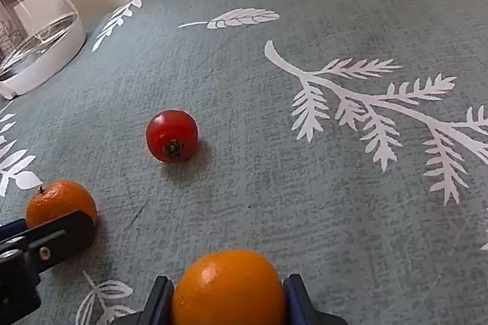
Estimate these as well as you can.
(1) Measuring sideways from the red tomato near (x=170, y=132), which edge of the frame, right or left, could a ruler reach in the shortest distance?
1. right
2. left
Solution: 2. left
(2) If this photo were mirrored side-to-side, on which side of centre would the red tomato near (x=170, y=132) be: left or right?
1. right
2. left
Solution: 1. right
